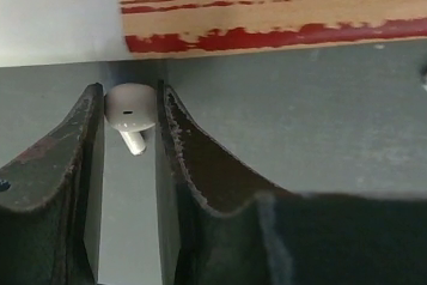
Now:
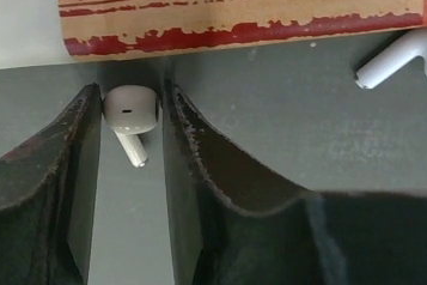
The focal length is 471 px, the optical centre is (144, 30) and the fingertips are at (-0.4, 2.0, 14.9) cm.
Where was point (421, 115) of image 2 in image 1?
out of view
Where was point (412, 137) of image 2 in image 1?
out of view
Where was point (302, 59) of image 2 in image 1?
[367, 61]
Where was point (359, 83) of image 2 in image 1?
out of view
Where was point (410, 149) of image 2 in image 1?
out of view
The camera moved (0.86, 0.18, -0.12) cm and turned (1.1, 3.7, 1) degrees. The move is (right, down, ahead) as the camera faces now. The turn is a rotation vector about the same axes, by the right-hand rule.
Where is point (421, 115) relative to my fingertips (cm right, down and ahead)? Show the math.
Same point in image 1: out of view, so can't triangulate
Depth by eye ≈ 13.9 cm
Right of the camera ≈ 8.3 cm
Down from the camera ≈ 2.6 cm
Offset = (right, down, depth) − fingertips = (8.3, 2.6, 13.9) − (-0.4, 2.0, 14.9) = (8.7, 0.6, -1.0) cm
Would closing now pinch that exact spot? no
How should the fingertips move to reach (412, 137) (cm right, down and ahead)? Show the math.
Same point in image 1: out of view, so can't triangulate
Depth by eye ≈ 14.3 cm
Right of the camera = (x − centre x) × depth / focal length = (412 − 144) × 14.3 / 471 = 8.1 cm
Down from the camera = (y − centre y) × depth / focal length = (137 − 30) × 14.3 / 471 = 3.2 cm
Offset = (right, down, depth) − fingertips = (8.1, 3.2, 14.3) − (-0.4, 2.0, 14.9) = (8.5, 1.2, -0.6) cm
Would closing now pinch that exact spot? no
